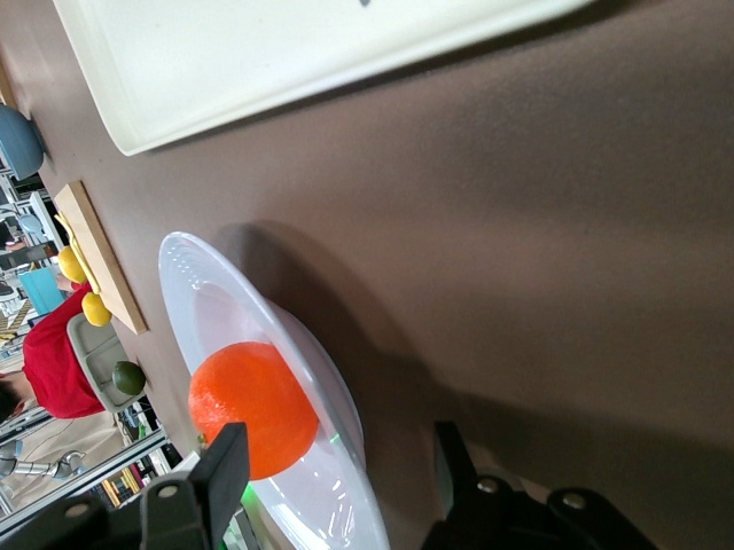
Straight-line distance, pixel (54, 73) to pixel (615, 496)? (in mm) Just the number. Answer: 605
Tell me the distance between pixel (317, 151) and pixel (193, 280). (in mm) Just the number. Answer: 127
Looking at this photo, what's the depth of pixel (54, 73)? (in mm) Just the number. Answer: 472
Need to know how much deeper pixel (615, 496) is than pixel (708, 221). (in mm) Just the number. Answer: 40
